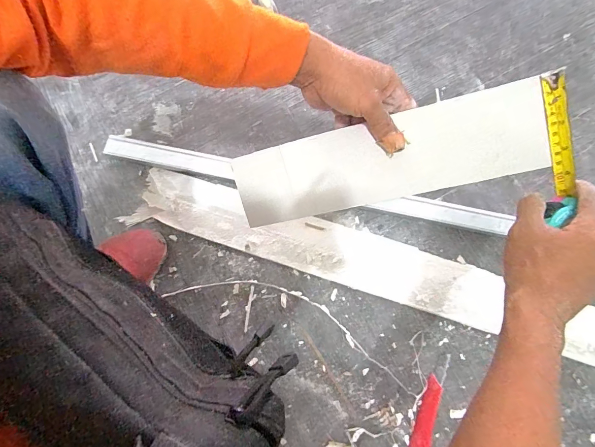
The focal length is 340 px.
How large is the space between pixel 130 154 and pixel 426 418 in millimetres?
684

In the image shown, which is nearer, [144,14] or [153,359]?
[153,359]

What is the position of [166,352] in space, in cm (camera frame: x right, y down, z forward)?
(-7.9, 7.8, 20.5)

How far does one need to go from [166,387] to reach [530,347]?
0.894ft

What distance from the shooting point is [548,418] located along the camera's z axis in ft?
0.80

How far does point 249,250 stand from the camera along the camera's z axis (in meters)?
0.61

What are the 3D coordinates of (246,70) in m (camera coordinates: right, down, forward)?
(-0.046, -0.140, 0.312)

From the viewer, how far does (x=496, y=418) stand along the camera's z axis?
0.25 metres

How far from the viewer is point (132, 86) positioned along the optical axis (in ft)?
2.19

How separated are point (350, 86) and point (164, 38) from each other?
0.539 feet

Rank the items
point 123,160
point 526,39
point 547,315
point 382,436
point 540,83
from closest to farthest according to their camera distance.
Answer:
1. point 547,315
2. point 540,83
3. point 382,436
4. point 123,160
5. point 526,39

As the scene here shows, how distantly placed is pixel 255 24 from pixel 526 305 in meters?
0.33

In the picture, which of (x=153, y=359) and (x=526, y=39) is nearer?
(x=153, y=359)

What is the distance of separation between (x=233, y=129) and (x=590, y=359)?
2.454 feet

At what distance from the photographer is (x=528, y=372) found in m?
0.26

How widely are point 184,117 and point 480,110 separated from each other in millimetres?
526

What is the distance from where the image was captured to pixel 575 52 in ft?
2.28

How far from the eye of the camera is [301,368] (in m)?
0.58

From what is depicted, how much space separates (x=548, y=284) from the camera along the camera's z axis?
29.2cm

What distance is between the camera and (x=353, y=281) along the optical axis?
0.60m

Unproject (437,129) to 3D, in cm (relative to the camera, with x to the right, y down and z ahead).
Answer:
(14.6, -9.8, 35.4)

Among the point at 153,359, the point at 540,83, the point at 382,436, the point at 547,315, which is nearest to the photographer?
the point at 153,359

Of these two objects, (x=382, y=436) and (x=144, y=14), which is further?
(x=382, y=436)
